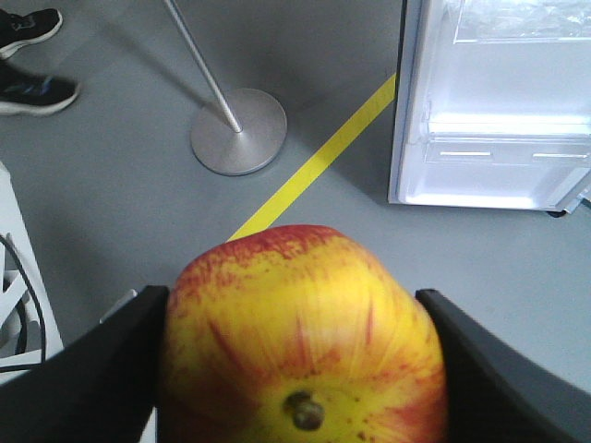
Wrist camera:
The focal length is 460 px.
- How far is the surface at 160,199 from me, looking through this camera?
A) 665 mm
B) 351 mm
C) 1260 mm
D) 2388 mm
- C
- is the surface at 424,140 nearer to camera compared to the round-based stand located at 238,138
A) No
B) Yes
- B
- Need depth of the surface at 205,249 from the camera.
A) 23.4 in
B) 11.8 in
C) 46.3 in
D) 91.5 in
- C
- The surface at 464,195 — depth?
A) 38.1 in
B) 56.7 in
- A
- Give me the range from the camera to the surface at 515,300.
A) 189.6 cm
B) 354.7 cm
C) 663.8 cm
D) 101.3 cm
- D
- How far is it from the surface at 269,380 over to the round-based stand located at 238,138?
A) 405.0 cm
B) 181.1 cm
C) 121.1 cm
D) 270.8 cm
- C
